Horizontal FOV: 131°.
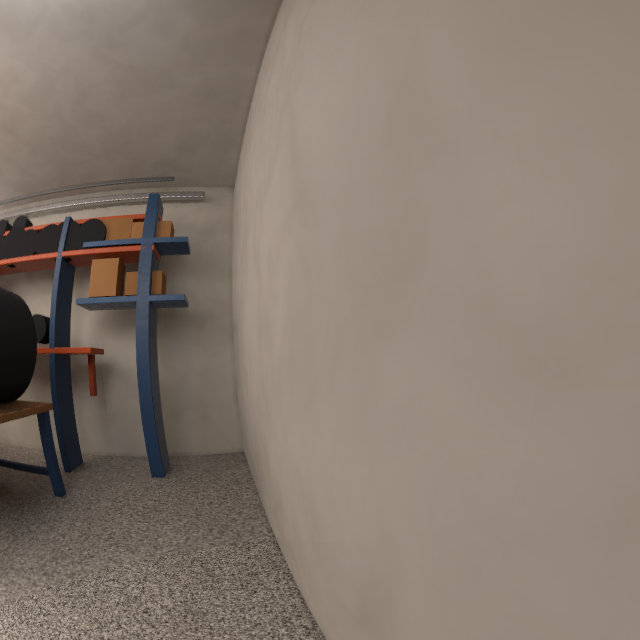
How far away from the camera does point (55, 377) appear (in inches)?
71.71

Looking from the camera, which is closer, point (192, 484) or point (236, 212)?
point (192, 484)

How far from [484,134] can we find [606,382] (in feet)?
0.63

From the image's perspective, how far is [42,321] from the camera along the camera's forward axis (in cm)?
184.0

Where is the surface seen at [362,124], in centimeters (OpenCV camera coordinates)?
(6.0, -27.6, 32.5)

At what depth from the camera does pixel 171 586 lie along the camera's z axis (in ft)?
2.49

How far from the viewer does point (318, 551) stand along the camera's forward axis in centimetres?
56.6

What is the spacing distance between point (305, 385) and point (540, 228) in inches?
21.15

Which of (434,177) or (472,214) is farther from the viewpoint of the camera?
(434,177)

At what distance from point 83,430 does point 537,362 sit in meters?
3.93

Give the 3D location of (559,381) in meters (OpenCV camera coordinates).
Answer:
(0.146, 0.038, 0.124)

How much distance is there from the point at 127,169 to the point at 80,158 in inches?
26.16

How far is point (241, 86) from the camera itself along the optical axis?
181.3 cm

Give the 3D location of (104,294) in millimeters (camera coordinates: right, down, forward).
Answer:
(-2128, -252, 2184)

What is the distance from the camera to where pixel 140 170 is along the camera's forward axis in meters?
2.62

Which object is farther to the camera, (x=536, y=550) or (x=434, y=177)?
(x=434, y=177)

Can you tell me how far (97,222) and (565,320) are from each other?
11.199 ft

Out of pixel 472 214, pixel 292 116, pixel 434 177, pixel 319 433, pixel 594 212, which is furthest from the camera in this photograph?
pixel 292 116

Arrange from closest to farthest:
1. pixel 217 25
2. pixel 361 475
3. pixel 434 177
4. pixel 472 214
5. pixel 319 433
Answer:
pixel 472 214, pixel 434 177, pixel 361 475, pixel 319 433, pixel 217 25

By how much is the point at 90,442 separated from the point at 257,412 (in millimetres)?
2770

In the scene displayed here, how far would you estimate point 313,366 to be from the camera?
54.6cm

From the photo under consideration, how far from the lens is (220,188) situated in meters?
3.39

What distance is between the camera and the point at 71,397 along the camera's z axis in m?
2.09
